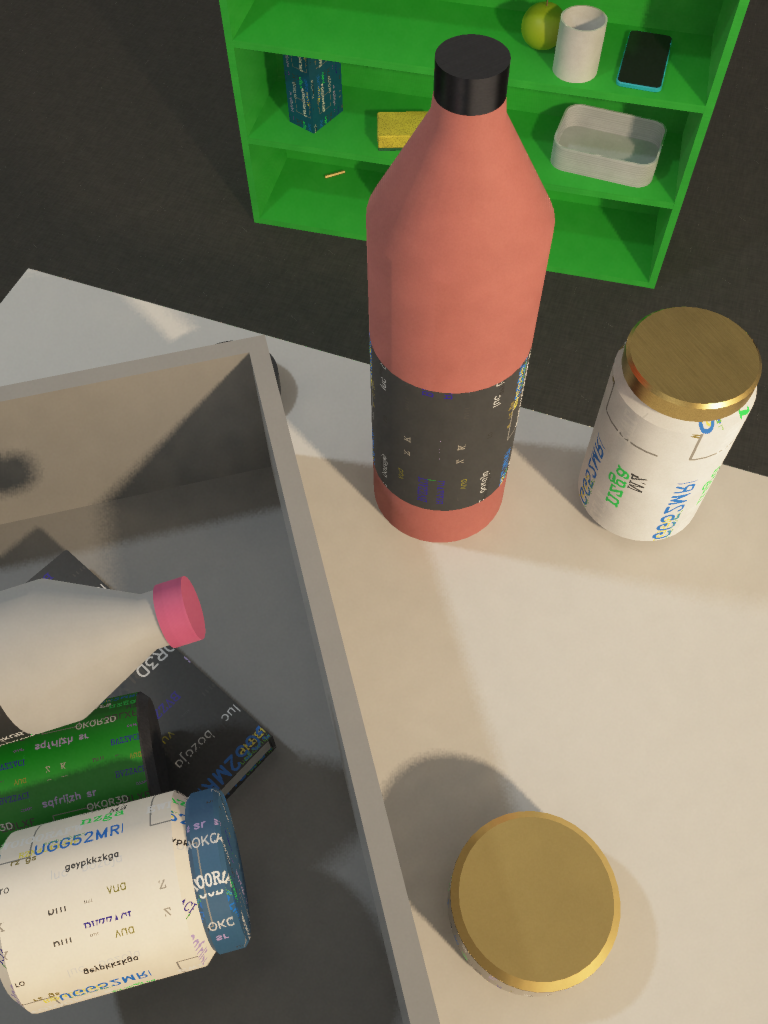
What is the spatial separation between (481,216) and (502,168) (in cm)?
2.1

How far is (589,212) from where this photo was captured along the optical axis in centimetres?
195.9

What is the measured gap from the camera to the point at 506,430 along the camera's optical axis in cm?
53.0

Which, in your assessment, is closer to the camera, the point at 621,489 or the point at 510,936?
the point at 510,936

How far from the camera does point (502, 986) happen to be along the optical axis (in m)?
0.46

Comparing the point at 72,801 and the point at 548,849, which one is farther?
the point at 548,849

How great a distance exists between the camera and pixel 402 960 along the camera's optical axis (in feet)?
1.22

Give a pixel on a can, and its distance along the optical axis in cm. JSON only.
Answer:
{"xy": [533, 904], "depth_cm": 46.1}

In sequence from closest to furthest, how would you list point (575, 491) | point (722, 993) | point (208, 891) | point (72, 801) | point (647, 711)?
point (208, 891) < point (72, 801) < point (722, 993) < point (647, 711) < point (575, 491)

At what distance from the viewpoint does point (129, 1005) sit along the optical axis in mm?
468

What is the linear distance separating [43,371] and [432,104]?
16.26 inches

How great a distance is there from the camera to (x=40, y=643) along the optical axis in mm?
391

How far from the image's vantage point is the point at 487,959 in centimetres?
44.9

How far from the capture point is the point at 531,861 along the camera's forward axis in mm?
472

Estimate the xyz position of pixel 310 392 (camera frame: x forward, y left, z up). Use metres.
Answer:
(0.676, 0.053, 0.087)

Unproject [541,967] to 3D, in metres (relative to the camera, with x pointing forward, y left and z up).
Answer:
(0.447, -0.076, -0.219)

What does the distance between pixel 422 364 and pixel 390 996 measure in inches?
12.52

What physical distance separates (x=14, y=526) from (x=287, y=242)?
144.1 centimetres

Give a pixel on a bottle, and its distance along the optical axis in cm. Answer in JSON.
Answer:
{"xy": [81, 646], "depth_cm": 39.7}
